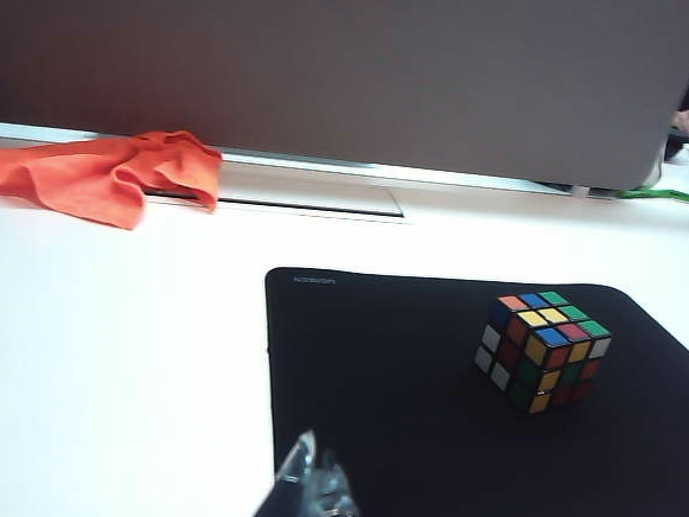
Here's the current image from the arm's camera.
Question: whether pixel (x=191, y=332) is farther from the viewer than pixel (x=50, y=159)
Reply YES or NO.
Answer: NO.

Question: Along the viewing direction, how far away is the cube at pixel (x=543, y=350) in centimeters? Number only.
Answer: 33.3

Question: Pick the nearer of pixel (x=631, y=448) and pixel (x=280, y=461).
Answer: pixel (x=280, y=461)

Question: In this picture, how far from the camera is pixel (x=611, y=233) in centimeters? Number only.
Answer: 68.5

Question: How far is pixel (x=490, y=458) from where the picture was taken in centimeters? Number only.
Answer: 31.2

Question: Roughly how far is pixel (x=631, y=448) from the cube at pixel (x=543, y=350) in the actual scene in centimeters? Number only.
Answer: 8.5

